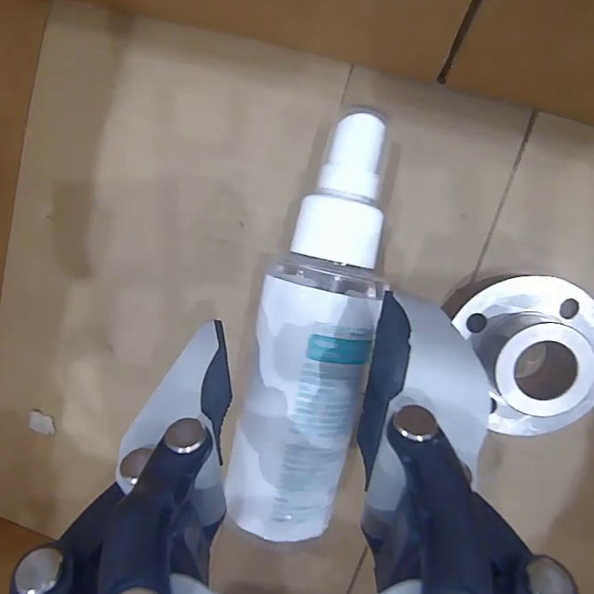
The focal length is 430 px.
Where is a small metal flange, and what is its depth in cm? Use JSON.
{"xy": [511, 326], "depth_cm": 13.6}
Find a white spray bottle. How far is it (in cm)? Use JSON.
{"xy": [318, 309], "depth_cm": 12.2}
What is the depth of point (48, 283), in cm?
17.1
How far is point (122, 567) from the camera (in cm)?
6.4
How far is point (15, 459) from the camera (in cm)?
18.6
